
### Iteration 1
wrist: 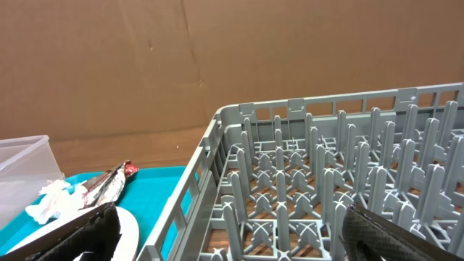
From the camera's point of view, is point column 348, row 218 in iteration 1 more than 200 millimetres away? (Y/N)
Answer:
N
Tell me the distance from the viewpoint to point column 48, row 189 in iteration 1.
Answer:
I'd estimate 412 millimetres.

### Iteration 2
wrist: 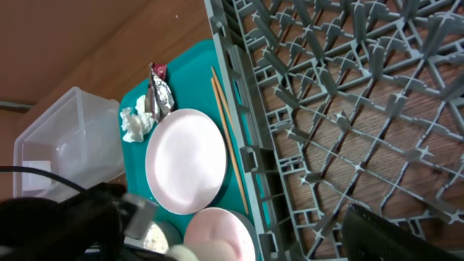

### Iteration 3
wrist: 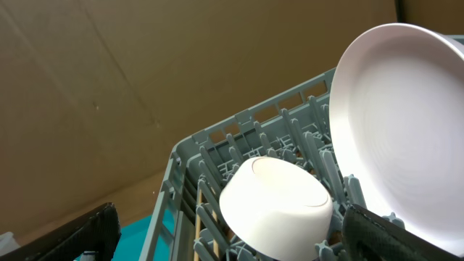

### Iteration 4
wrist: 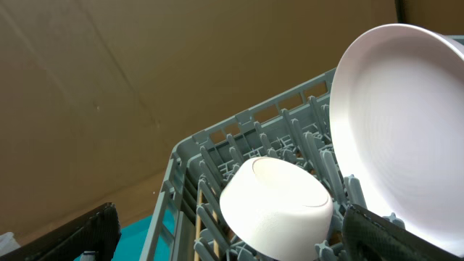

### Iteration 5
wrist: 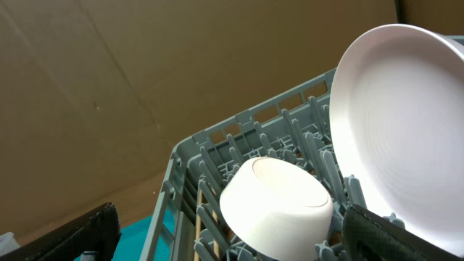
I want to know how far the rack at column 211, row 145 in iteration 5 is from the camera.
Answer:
474 millimetres from the camera.
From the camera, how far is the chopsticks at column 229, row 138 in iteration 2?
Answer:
Approximately 391 millimetres.
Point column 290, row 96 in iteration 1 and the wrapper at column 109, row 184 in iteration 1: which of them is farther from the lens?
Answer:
Point column 290, row 96 in iteration 1.
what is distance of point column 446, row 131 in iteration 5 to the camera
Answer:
That's 175 millimetres.
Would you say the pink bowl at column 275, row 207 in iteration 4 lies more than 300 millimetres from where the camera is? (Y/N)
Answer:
N
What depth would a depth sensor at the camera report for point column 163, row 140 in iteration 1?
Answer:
616 millimetres or so.
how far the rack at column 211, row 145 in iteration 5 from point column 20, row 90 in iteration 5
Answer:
Somewhere around 465 millimetres.
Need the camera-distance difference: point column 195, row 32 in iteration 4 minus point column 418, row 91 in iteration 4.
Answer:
Something like 356 millimetres.
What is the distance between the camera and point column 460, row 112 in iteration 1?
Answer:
Depth: 386 millimetres.
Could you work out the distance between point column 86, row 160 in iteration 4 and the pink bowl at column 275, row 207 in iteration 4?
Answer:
approx 587 millimetres
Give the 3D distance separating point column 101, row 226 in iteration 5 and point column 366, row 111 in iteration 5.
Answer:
Best guess: 254 millimetres.
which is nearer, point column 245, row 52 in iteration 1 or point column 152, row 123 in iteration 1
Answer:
Point column 245, row 52 in iteration 1 is nearer the lens.
